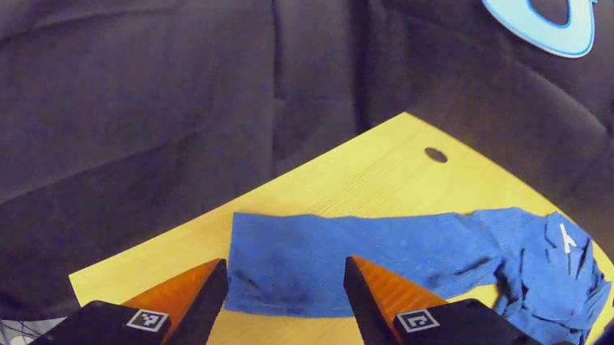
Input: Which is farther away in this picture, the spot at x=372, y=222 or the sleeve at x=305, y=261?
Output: the spot at x=372, y=222
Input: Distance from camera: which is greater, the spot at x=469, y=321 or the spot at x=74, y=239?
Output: the spot at x=74, y=239
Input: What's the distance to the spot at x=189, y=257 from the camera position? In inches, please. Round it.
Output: 9 inches
